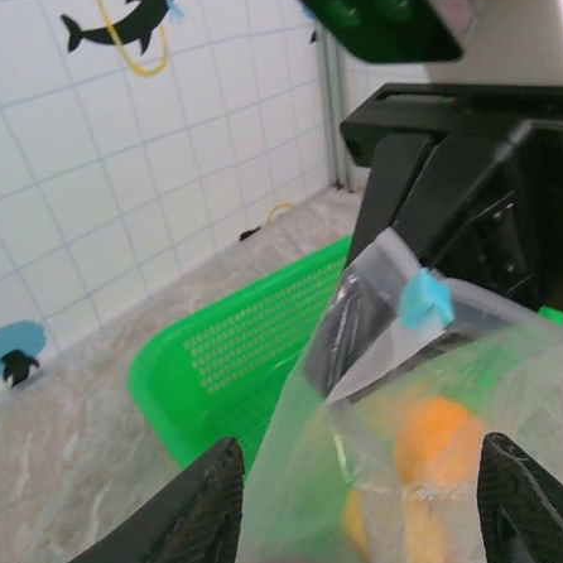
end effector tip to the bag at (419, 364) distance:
3.4 cm.
